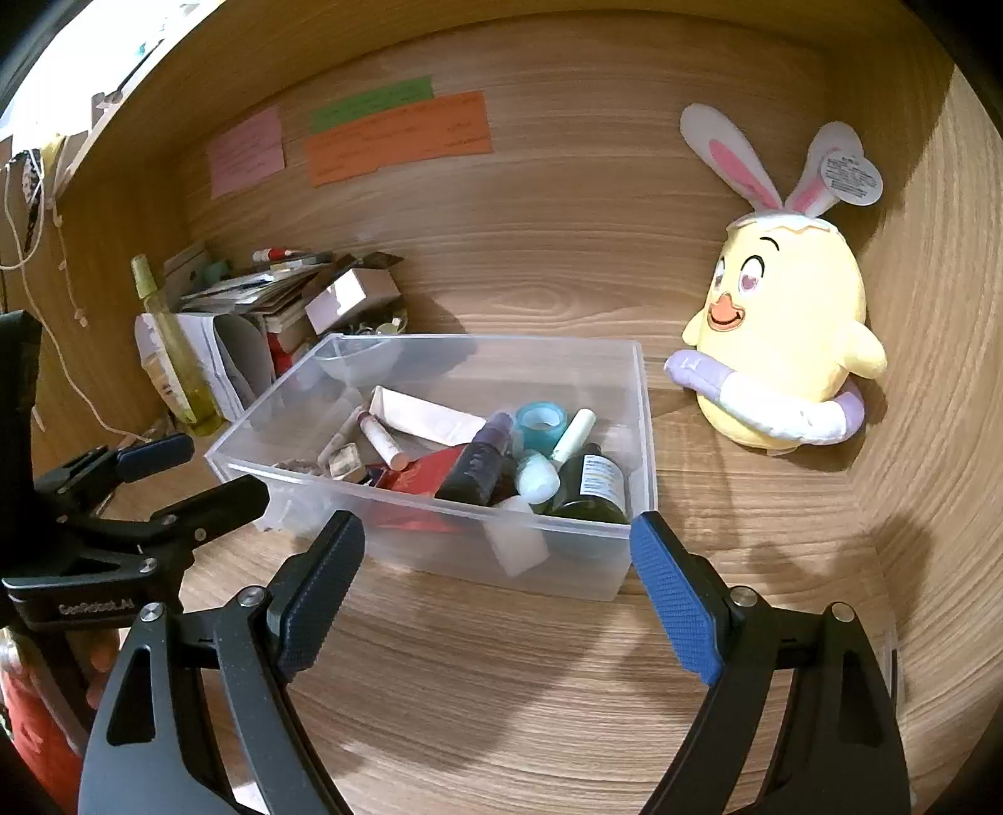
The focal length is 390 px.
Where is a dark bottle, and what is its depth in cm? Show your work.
Pixel: (475, 474)
Opposite edges: (463, 450), (501, 473)
Size in pixels = √((501 - 463)² + (473 - 450)²) = 44 px
Physical size ≈ 2.4 cm
Distance from the camera = focal length · physical size / size in pixels = 390 · 2.4 / 44 = 21.3 cm
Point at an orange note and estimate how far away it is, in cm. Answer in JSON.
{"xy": [444, 125], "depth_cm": 28.1}
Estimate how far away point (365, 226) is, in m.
0.360
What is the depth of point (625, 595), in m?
0.187
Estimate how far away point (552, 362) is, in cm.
28.0
